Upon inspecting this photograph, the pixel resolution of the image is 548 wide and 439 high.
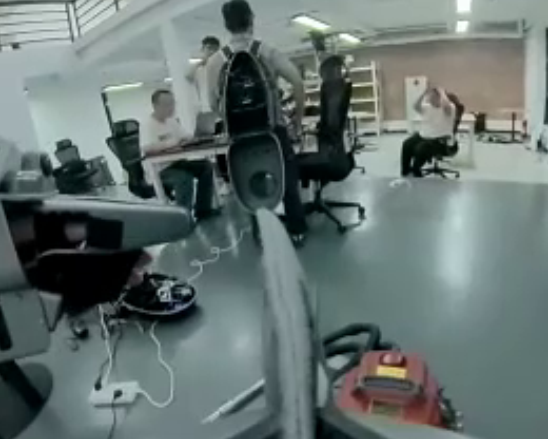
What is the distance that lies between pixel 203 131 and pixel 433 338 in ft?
7.54

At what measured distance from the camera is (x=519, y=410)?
0.76 metres

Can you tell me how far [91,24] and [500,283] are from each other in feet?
23.54

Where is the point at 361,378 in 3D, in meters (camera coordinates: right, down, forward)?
(0.176, 0.325, 0.582)

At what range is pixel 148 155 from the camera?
2.71 m

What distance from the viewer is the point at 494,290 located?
136.4cm

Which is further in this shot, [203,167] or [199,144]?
[203,167]

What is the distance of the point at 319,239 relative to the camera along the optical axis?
2.25 m

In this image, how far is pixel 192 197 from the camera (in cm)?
296.5

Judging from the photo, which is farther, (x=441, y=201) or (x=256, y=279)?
(x=441, y=201)

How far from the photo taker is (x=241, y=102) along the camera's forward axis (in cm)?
177.4

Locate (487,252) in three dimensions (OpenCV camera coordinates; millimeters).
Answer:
(1319, 184, 1698)

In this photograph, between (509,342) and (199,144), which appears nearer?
(509,342)

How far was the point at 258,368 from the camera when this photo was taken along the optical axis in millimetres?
1223

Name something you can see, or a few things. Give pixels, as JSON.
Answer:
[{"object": "dust bag", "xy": [283, 410]}]

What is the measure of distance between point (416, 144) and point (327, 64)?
2.41 metres

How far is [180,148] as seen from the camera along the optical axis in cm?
255.5

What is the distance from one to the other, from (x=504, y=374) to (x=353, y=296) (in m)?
0.81
